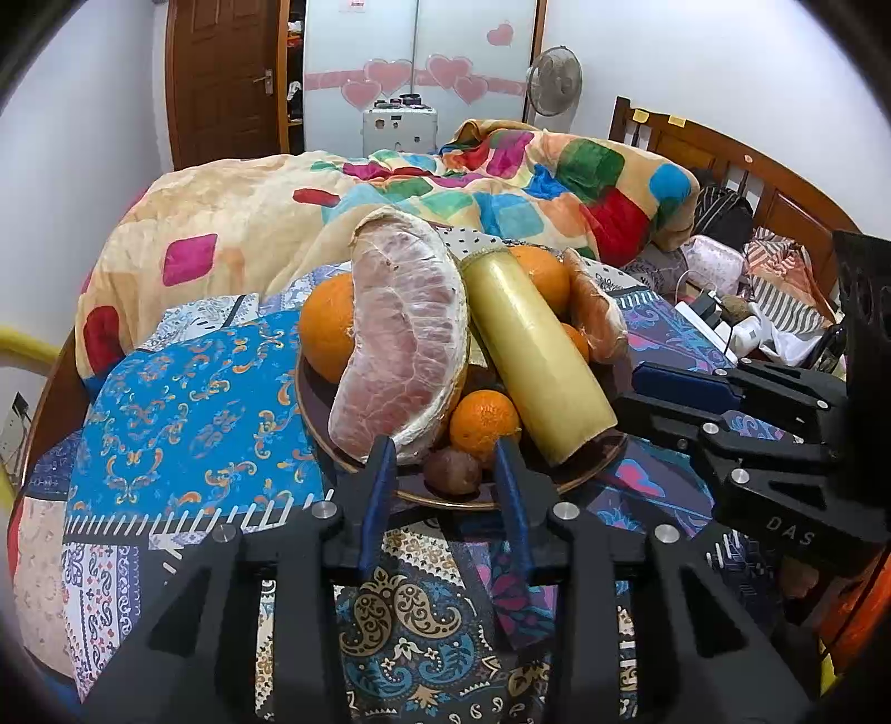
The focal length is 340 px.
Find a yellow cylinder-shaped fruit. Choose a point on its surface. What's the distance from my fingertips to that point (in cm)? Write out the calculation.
Where the fingertips would meet: at (446, 448), depth ≈ 13.1 cm
Yellow cylinder-shaped fruit: at (561, 403), depth ≈ 12.6 cm
Ahead = object depth - fingertip depth = 12.6 - 13.1 = -0.5 cm
Right of the fingertips ≈ 4.4 cm
Down from the fingertips ≈ -1.8 cm
Straight-line distance = sqrt(ahead^2 + right^2 + down^2) = sqrt((-0.5)^2 + 4.4^2 + (-1.8)^2) = 4.8 cm
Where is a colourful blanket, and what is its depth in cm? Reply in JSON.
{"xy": [221, 227], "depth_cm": 40.1}
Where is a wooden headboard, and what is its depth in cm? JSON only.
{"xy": [700, 147], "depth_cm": 87.0}
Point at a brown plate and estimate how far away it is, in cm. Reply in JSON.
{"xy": [317, 393], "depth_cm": 16.6}
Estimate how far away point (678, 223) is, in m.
0.579
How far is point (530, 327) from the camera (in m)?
0.144
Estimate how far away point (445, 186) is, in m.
0.583
